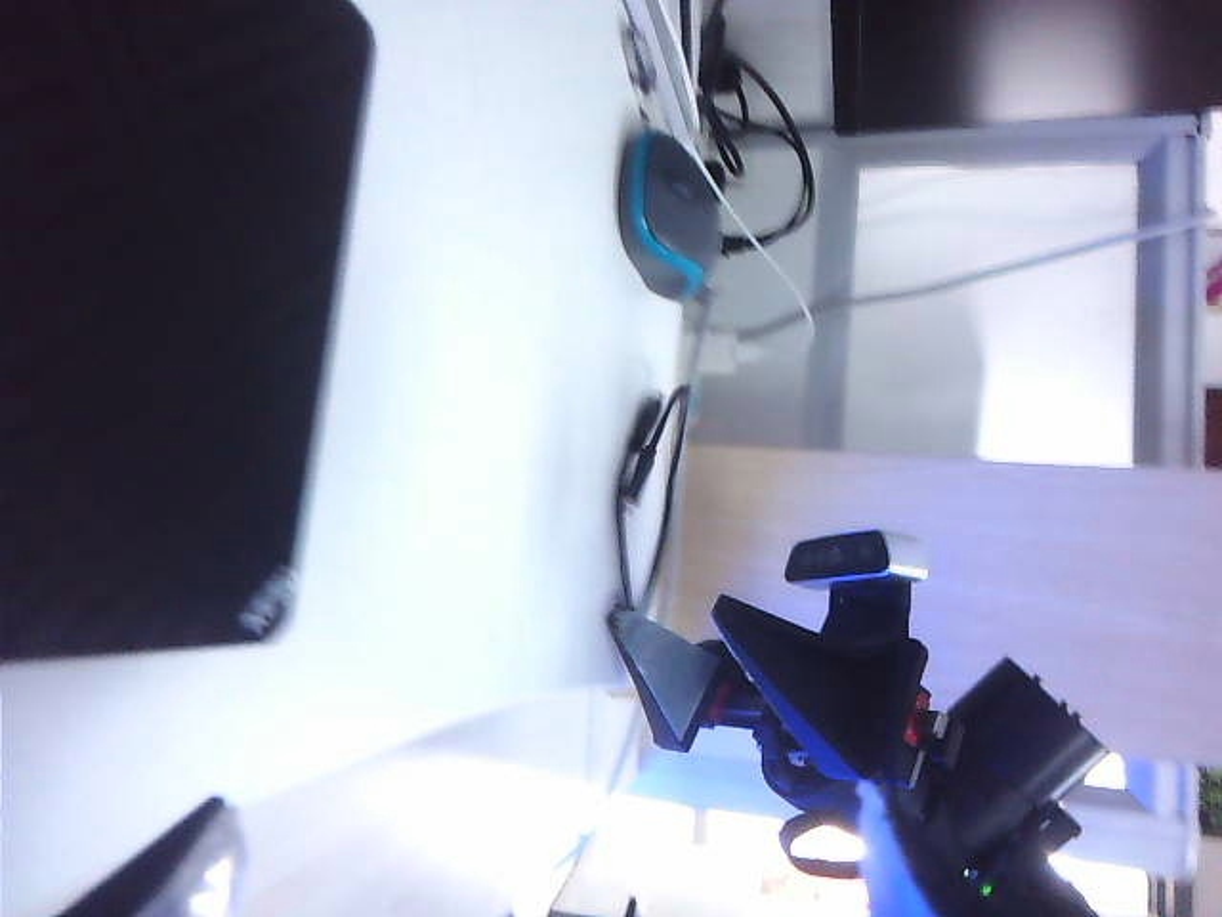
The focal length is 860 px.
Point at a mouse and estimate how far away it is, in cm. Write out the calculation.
Location: (669, 201)
Endpoints: (670, 136), (670, 297)
Size in pixels = 297 - 136 = 161 px
Physical size ≈ 8.2 cm
Depth = focal length * physical size / size in pixels = 860 * 8.2 / 161 = 43.8 cm
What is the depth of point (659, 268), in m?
0.44
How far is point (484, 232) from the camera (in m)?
0.28
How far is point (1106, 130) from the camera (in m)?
0.72
